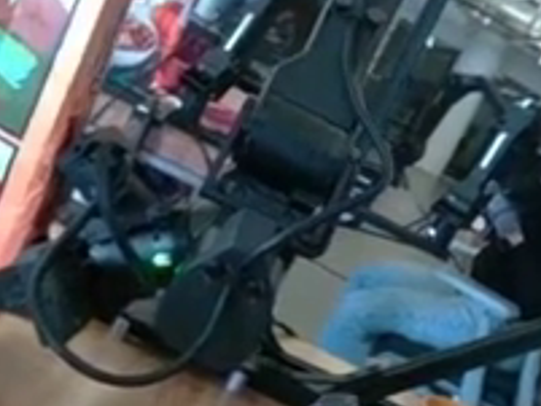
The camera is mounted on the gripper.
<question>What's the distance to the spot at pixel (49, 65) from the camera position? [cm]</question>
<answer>about 54.4 centimetres</answer>
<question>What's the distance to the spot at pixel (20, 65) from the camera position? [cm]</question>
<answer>about 54.7 centimetres</answer>
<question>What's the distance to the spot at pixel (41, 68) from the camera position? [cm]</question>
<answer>about 54.5 centimetres</answer>
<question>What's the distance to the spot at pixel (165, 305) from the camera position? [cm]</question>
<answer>about 49.4 centimetres</answer>
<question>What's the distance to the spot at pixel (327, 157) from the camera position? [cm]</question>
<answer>about 53.0 centimetres</answer>
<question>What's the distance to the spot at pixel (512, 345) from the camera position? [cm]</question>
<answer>about 74.1 centimetres</answer>
